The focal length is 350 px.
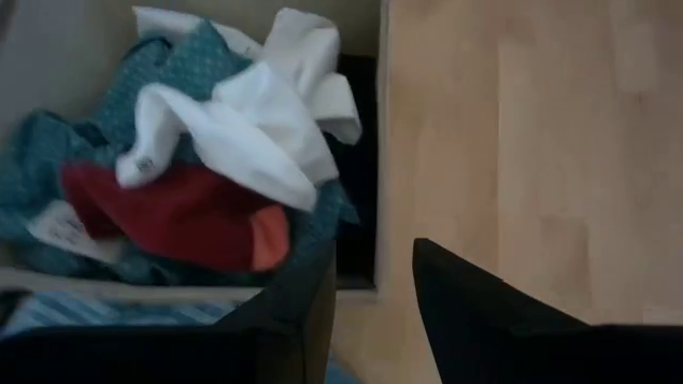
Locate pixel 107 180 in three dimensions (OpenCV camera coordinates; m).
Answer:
(-0.142, -0.007, 0.210)

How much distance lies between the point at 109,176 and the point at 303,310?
0.20 m

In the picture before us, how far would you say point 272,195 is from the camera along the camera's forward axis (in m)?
0.22

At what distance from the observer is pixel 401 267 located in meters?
0.36

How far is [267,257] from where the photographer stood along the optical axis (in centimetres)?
22.0

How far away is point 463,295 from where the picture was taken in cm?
7.1

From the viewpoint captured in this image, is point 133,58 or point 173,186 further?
point 133,58

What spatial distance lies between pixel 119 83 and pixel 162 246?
0.18 metres

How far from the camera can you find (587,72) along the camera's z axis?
1.317ft

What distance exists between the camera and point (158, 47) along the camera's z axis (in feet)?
0.98

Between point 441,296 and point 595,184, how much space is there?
1.210 ft

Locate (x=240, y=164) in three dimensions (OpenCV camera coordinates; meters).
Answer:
(-0.062, -0.017, 0.213)

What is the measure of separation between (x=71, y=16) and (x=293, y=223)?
26.9 centimetres

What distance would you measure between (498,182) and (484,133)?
0.06 meters

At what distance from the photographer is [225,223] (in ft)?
0.73

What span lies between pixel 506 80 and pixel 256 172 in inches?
13.42

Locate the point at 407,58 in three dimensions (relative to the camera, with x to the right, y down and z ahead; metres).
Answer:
(0.083, -0.169, 0.441)

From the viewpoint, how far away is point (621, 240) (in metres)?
0.34

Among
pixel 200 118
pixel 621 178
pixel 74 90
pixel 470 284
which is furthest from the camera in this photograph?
pixel 621 178

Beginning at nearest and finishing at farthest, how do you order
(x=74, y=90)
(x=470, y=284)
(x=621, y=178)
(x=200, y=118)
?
1. (x=470, y=284)
2. (x=200, y=118)
3. (x=74, y=90)
4. (x=621, y=178)

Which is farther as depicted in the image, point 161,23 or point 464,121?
point 464,121

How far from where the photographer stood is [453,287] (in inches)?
2.97

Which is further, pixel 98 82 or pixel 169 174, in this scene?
pixel 98 82
